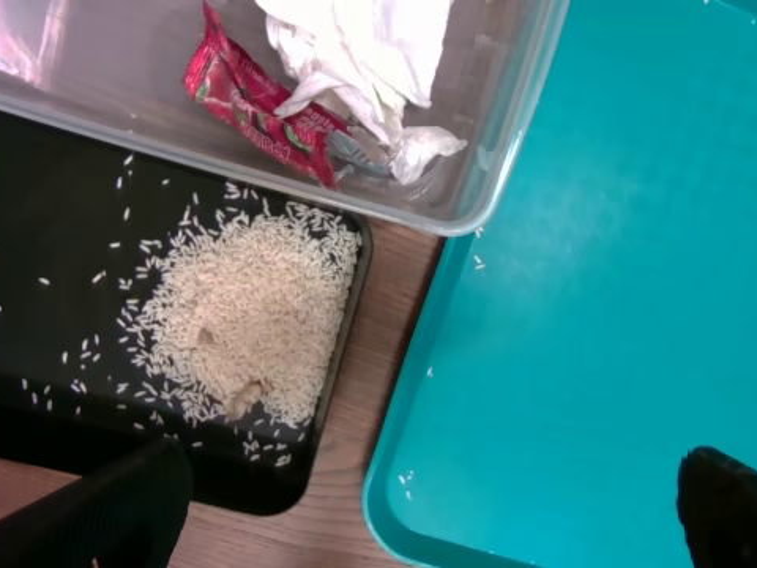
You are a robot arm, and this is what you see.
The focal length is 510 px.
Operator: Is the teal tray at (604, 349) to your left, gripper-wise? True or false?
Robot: False
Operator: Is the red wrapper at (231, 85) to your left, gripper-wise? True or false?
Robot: True
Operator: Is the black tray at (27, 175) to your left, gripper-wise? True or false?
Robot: True
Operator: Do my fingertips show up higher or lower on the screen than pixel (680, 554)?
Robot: Higher
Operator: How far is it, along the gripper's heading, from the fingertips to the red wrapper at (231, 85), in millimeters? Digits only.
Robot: 199
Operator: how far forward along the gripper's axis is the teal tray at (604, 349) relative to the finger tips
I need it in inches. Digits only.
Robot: 8.3
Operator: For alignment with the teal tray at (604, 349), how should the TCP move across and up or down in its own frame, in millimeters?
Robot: 108 right / 112 down
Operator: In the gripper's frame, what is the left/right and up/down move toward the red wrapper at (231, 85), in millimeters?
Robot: 103 left / 50 up
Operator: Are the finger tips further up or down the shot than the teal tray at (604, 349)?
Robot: Down
